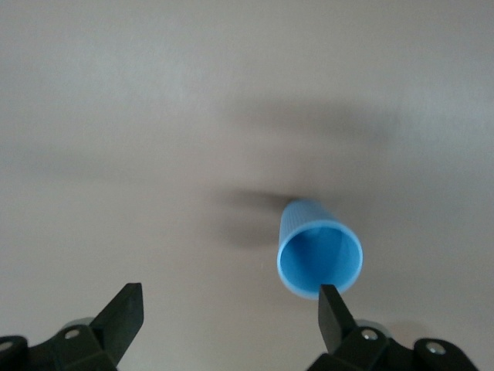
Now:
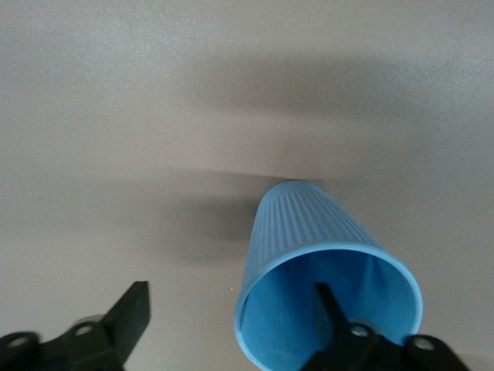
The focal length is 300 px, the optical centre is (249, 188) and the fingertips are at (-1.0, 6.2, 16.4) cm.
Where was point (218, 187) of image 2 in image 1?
[254, 197]
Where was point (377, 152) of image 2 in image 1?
[352, 176]
